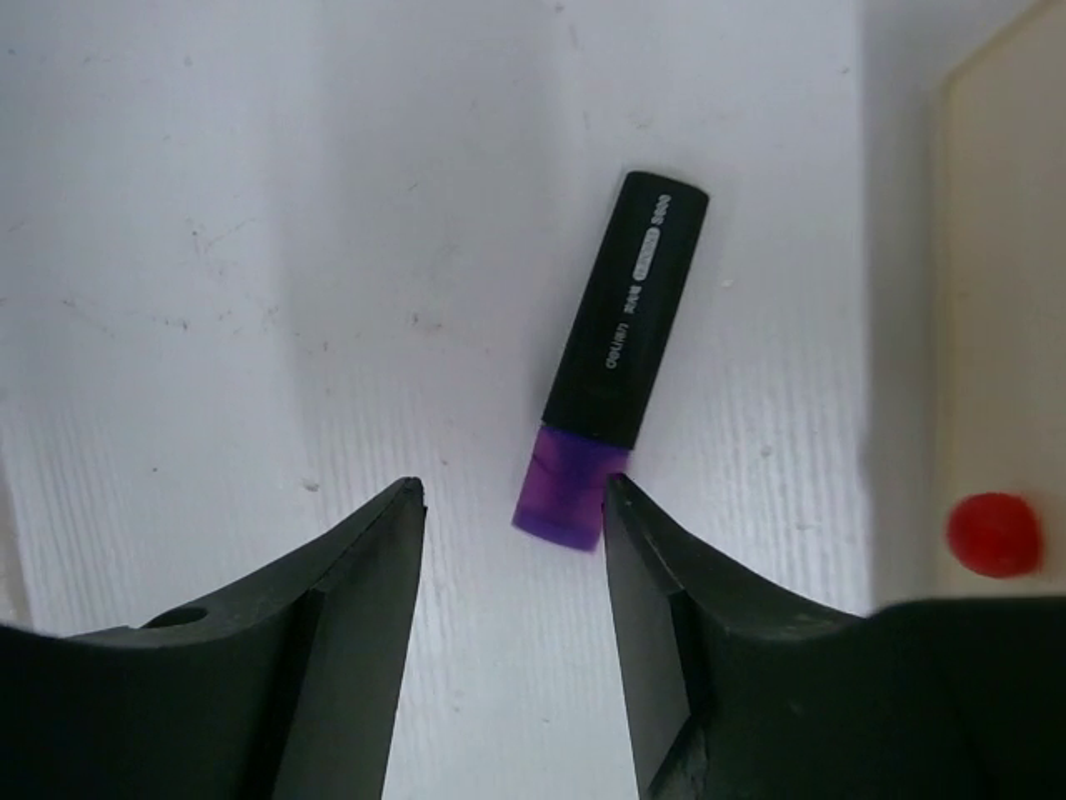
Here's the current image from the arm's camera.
Give me the width of the purple-capped highlighter, please. [meters]
Answer:
0.025 m
From the purple-capped highlighter located at 612,357, how far is the red knob located at 993,529 (meters)?
Answer:
0.096 m
Give the depth of the purple cap relative to the camera. [meters]
Answer:
0.183 m
Can u tell how long the purple-capped highlighter is
[meters]
Answer:
0.104 m
Which is further into the scene, the red knob or the purple-capped highlighter?
Answer:
the purple-capped highlighter
